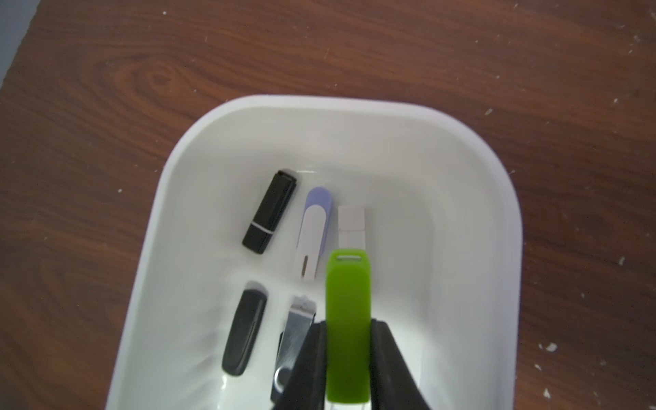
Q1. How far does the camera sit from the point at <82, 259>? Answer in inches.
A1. That's 8.0 in.

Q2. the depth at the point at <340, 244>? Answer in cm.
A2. It's 16.6 cm away.

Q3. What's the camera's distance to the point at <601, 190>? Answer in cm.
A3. It's 15.0 cm away.

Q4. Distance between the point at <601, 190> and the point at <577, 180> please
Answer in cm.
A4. The distance is about 1.5 cm.

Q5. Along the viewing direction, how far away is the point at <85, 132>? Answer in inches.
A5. About 8.9 in.

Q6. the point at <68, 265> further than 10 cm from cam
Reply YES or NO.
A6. YES

